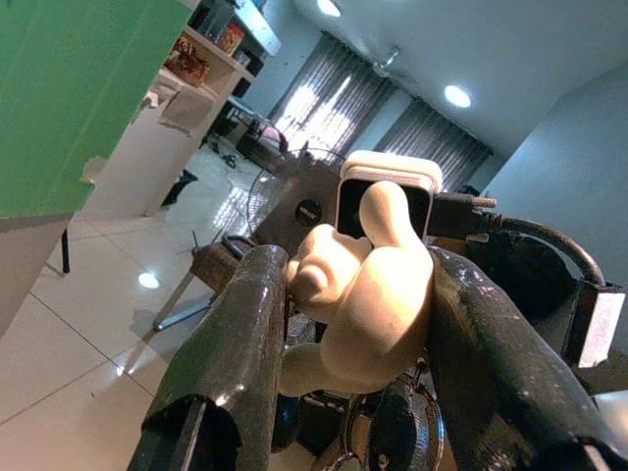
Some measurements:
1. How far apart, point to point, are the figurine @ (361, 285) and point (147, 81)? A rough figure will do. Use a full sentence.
distance from the figurine @ (361, 285) to point (147, 81) is roughly 55 cm
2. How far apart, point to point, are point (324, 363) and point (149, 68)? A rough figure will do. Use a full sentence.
distance from point (324, 363) to point (149, 68) is roughly 54 cm
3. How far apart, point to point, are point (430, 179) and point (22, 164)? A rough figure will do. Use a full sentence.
distance from point (430, 179) to point (22, 164) is roughly 47 cm
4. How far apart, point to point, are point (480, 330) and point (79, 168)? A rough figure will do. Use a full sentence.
distance from point (480, 330) to point (79, 168) is roughly 59 cm
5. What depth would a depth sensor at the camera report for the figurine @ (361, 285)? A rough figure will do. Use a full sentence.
The figurine @ (361, 285) is at a depth of 9 cm.
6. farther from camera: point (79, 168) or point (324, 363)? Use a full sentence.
Of the pair point (79, 168) and point (324, 363), the one farther out is point (79, 168).
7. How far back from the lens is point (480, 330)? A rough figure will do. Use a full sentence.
The camera is separated from point (480, 330) by 7 cm.
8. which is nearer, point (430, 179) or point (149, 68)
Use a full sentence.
Weighing point (430, 179) against point (149, 68) for camera distance, the nearer is point (430, 179).
